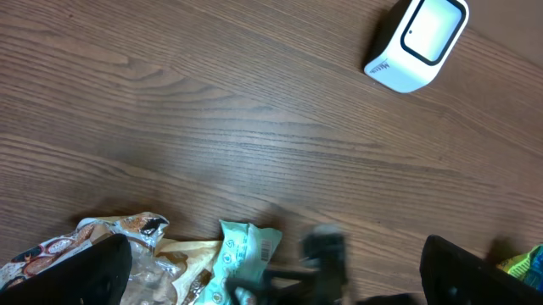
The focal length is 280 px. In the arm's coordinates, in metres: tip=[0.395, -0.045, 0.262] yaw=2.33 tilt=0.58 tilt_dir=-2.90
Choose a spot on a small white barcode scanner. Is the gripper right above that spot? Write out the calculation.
Small white barcode scanner: pixel (422, 24)
Going straight down, the gripper lands at: (206, 185)
Gap right in the image ≈ 0.268 m
Gap up in the image ≈ 0.217 m
Image right, in the arm's axes = (cos(yaw), sin(yaw)) = (cos(2.33), sin(2.33)) = (-0.688, 0.725)
Image up, in the arm's axes = (-sin(yaw), cos(yaw)) = (-0.725, -0.688)
Move = gap right × image right + gap up × image up = 0.268 × (-0.688, 0.725) + 0.217 × (-0.725, -0.688) = (-0.342, 0.045) m
New position = tip + move = (0.395, -0.045) + (-0.342, 0.045) = (0.053, 0.000) m
Length of the move = √((-0.342)² + 0.045²) = 0.345 m
Lined up (within 0.02 m)? 0.345 ≥ 0.02, so no
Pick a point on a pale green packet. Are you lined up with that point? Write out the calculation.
Pale green packet: pixel (249, 244)
Going straight down, the gripper lands at: (206, 185)
Gap right in the image ≈ 0.050 m
Gap up in the image ≈ -0.069 m
Image right, in the arm's axes = (cos(yaw), sin(yaw)) = (cos(2.33), sin(2.33)) = (-0.688, 0.725)
Image up, in the arm's axes = (-sin(yaw), cos(yaw)) = (-0.725, -0.688)
Move = gap right × image right + gap up × image up = 0.050 × (-0.688, 0.725) + (-0.069) × (-0.725, -0.688) = (0.016, 0.084) m
New position = tip + move = (0.395, -0.045) + (0.016, 0.084) = (0.411, 0.039) m
Length of the move = √(0.016² + 0.084²) = 0.086 m
Lined up (within 0.02 m)? 0.086 ≥ 0.02, so no
